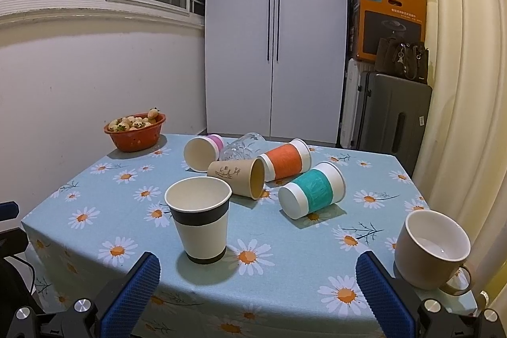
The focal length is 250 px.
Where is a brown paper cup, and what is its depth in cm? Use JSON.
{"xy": [244, 175], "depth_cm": 39.0}
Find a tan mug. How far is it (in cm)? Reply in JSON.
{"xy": [432, 245], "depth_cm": 27.6}
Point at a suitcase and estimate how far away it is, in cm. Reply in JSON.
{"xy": [392, 107], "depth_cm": 106.5}
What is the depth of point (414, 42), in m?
1.013
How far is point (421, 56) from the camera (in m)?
0.941
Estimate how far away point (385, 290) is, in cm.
7.9
